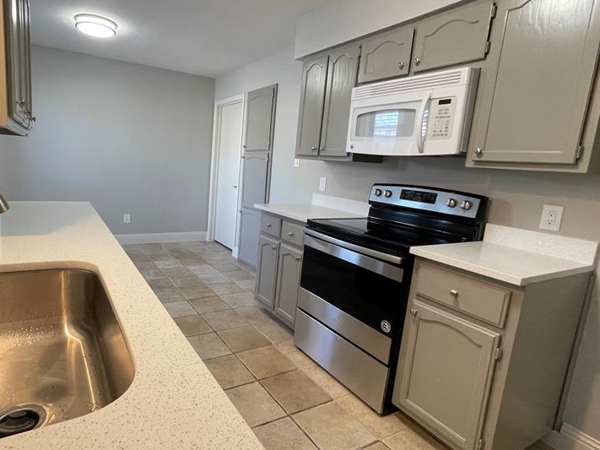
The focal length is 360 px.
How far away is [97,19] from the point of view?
2.93m

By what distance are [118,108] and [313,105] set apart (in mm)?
2891

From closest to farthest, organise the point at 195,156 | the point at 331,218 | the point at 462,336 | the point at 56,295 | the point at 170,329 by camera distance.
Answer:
the point at 170,329 → the point at 56,295 → the point at 462,336 → the point at 331,218 → the point at 195,156

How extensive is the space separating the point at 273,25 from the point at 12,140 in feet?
10.5

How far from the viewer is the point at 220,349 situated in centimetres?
241

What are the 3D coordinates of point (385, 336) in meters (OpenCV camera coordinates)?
(0.42, 0.57, 1.94)

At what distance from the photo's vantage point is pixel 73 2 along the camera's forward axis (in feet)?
8.69

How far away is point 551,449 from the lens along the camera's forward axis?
6.44 feet

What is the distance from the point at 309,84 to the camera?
2904 millimetres

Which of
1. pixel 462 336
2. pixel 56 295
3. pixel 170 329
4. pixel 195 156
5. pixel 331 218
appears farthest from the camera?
pixel 195 156

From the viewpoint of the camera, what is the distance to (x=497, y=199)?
82.7 inches

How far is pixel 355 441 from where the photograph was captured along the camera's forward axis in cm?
178

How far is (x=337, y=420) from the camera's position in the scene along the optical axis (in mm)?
1916

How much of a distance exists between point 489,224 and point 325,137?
1.23 metres

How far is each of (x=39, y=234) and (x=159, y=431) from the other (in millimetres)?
1159

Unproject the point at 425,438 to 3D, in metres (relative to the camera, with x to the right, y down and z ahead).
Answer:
(0.59, 1.04, 1.88)

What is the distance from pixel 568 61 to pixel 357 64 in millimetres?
1179

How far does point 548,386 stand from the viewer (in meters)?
1.86

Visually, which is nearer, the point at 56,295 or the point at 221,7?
the point at 56,295

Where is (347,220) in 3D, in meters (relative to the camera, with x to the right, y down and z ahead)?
(0.29, -0.03, 2.48)

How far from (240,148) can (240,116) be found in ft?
1.34

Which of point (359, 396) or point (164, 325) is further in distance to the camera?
point (359, 396)

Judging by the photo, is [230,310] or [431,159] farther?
[230,310]
